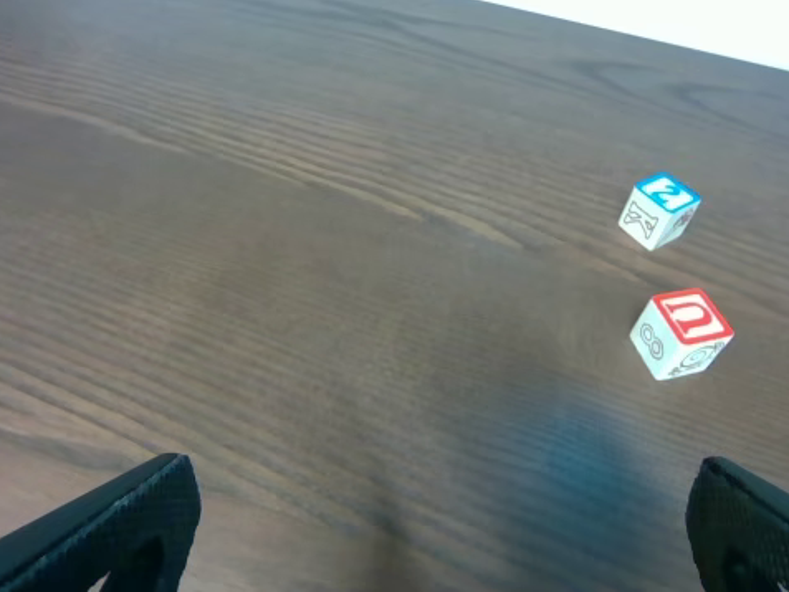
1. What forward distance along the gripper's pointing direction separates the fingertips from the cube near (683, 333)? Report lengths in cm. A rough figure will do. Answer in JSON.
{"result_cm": 14}
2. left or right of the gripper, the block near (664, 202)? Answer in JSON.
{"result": "right"}
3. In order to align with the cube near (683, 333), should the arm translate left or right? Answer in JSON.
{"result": "right"}
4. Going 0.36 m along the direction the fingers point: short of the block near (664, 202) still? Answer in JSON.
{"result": false}
